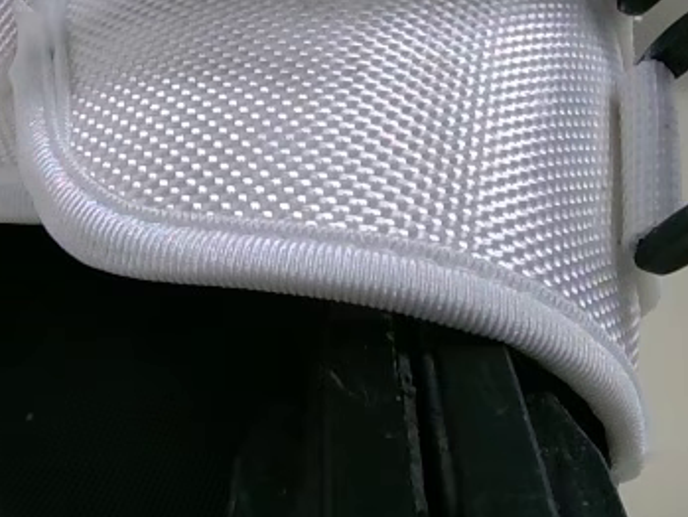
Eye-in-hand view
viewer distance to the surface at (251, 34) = 8.9 centimetres
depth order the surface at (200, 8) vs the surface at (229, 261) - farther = The surface at (200, 8)
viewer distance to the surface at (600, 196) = 9.0 centimetres
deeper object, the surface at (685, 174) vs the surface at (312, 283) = The surface at (685, 174)
